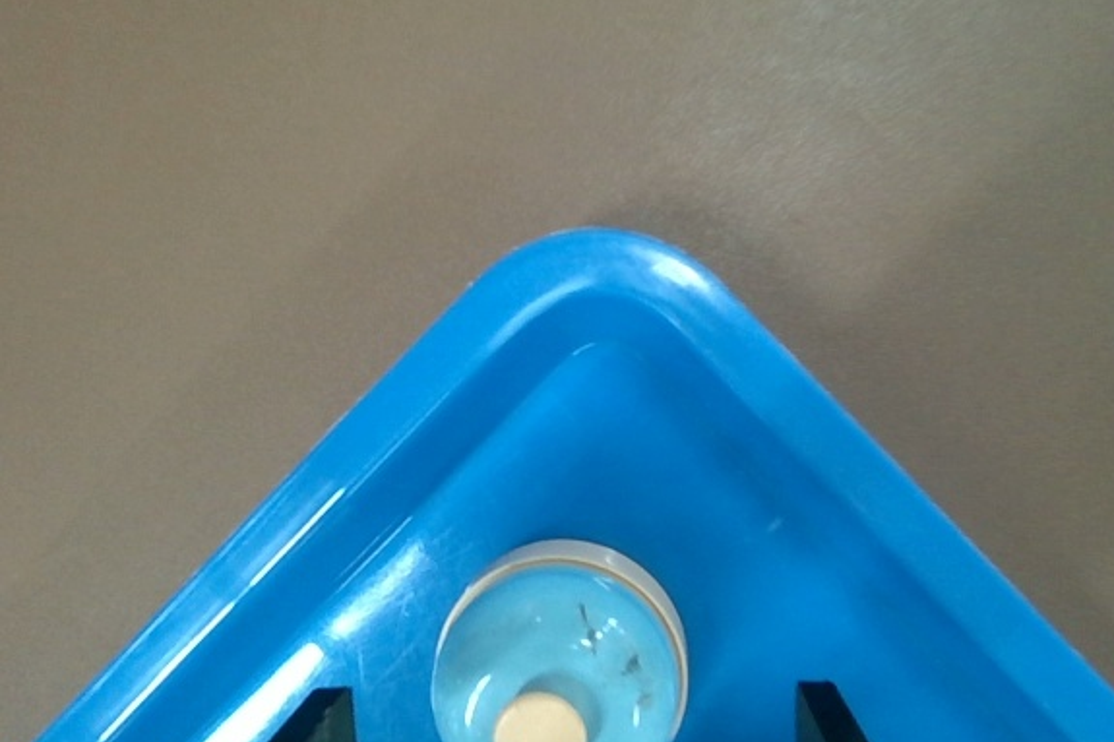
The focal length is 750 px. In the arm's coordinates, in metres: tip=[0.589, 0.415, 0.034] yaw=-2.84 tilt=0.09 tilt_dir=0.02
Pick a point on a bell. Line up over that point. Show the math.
Bell: at (558, 680)
Where the gripper would land: (575, 698)
Gap right in the picture ≈ -0.002 m
Gap up in the picture ≈ 0.006 m
Picture right, in the arm's axes = (cos(yaw), sin(yaw)) = (cos(-2.84), sin(-2.84)) = (-0.955, -0.297)
Picture up, in the arm's axes = (-sin(yaw), cos(yaw)) = (0.297, -0.955)
Move = gap right × picture right + gap up × picture up = -0.002 × (-0.955, -0.297) + 0.006 × (0.297, -0.955) = (0.004, -0.005) m
Target = tip + move = (0.589, 0.415) + (0.004, -0.005) = (0.593, 0.410) m
Length of the move = √(0.004² + (-0.005)²) = 0.006 m
Lined up before moving (within 0.02 m)? 0.006 < 0.02, so yes
